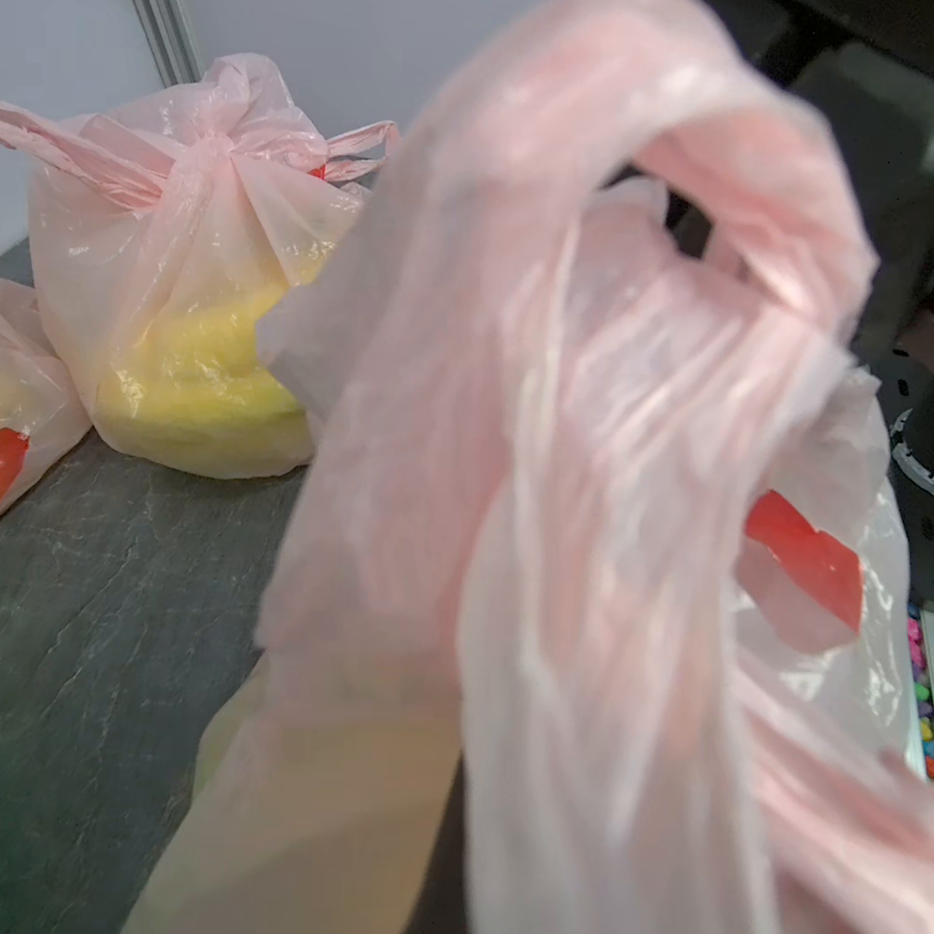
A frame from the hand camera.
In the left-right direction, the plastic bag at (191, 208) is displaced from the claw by 0.167 m to the left.
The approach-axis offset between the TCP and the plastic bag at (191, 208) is 0.282 m.
